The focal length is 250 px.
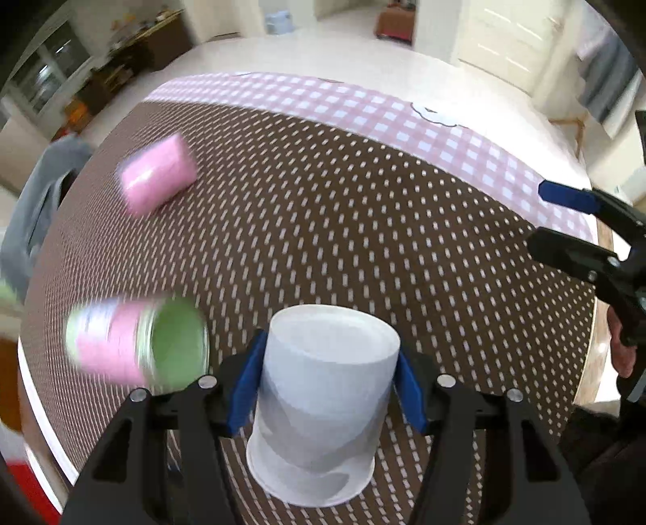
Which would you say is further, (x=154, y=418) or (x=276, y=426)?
(x=276, y=426)

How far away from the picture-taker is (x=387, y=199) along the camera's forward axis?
0.628ft

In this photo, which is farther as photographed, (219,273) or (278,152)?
(278,152)

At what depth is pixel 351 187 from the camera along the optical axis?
19.7 centimetres

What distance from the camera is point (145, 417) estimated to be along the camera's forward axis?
0.167ft

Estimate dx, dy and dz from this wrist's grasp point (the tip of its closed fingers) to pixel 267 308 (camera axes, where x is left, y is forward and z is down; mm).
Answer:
(40, 44, -7)

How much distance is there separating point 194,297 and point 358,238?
13.9 centimetres

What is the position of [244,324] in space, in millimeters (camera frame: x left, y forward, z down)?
(59, 172, 40)

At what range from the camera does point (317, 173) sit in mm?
205

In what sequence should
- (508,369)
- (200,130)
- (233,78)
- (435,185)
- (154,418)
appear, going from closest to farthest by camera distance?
(154,418)
(508,369)
(435,185)
(200,130)
(233,78)

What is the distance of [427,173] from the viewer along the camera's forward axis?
0.20 m

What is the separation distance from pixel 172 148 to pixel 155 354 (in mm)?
172

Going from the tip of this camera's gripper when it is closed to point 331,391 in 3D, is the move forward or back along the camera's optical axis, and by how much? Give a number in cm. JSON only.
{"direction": "back", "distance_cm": 5.5}

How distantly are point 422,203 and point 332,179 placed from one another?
7.7 cm

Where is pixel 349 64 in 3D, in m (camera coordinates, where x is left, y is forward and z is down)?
(-0.037, 0.266, -0.296)

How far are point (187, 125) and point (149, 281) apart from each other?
21.3cm

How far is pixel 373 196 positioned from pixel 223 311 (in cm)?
14.9

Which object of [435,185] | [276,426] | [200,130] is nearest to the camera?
[276,426]

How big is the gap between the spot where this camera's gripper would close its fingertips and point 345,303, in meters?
0.04

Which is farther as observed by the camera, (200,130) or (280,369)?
(200,130)

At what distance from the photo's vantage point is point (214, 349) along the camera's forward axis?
0.17 meters

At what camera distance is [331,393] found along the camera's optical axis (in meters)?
0.07

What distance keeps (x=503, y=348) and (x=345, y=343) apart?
0.15m

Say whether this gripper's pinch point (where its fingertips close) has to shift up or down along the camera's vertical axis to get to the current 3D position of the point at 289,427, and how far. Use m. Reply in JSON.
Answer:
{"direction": "down", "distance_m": 0.025}

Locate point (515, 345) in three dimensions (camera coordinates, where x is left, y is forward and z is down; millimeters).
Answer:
(-152, 147, 59)

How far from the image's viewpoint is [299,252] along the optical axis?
185mm

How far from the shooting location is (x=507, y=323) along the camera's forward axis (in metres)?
0.15
